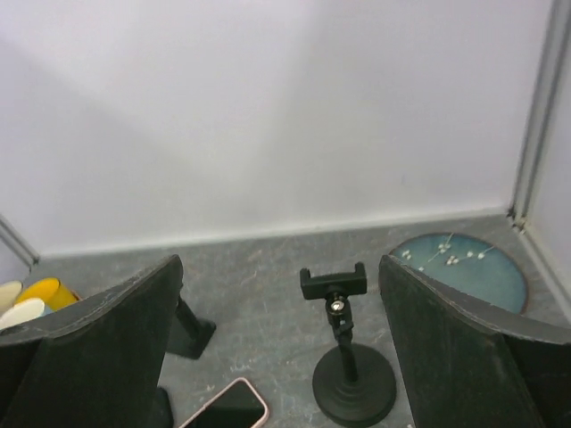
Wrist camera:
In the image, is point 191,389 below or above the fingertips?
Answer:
below
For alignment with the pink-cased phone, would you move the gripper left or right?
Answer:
left
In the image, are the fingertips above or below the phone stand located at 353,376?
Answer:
above
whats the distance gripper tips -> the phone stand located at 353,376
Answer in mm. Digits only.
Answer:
374
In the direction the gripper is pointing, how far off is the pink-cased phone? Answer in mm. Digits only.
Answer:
23
